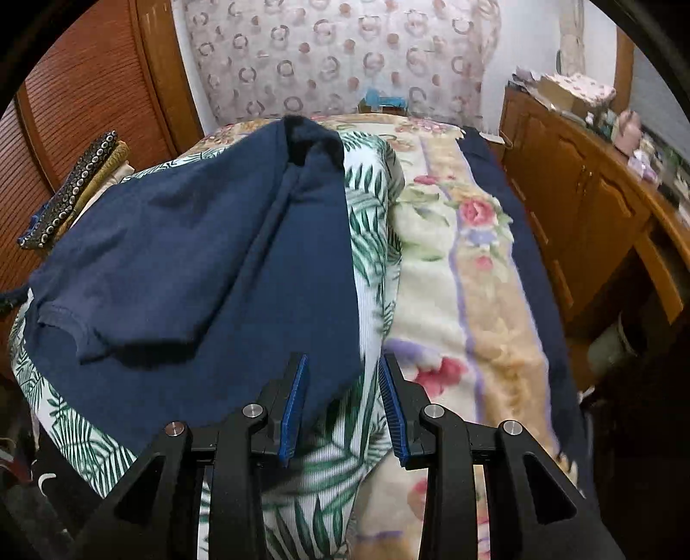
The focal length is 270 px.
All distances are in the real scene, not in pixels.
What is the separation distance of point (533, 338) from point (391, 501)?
394mm

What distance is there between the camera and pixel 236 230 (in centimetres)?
18.4

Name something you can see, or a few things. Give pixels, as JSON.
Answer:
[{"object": "wooden dresser", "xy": [582, 194]}]

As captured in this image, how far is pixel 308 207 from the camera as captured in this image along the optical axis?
0.214 m

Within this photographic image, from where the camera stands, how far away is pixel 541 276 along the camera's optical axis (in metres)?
0.532

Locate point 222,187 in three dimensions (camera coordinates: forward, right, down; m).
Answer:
(0.216, -0.112, -0.099)

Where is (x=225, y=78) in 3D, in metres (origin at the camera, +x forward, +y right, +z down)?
(1.555, -0.999, -1.834)

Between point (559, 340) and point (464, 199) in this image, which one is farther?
point (464, 199)

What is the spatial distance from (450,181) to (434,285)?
46.3 centimetres

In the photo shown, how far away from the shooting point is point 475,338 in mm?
452

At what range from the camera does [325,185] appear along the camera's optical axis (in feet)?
0.740

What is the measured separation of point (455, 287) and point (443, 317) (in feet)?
0.267

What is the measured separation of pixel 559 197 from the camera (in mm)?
1006

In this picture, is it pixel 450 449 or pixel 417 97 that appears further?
pixel 417 97

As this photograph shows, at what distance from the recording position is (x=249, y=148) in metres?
0.224

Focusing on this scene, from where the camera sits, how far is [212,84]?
1599mm

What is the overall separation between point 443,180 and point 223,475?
2.990ft

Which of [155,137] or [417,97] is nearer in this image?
[155,137]
